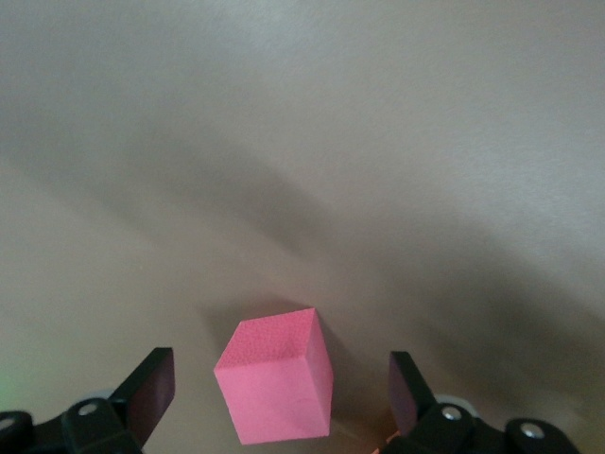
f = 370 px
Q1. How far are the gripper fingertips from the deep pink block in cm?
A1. 6.0

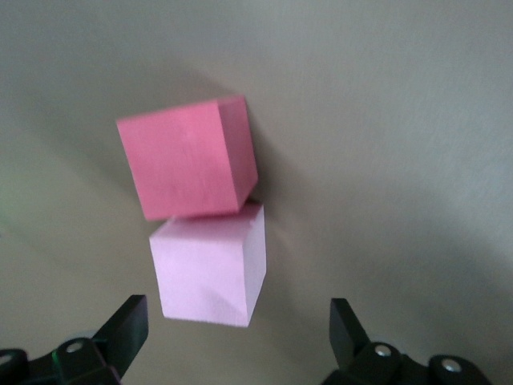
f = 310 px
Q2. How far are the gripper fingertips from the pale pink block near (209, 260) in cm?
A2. 3.6

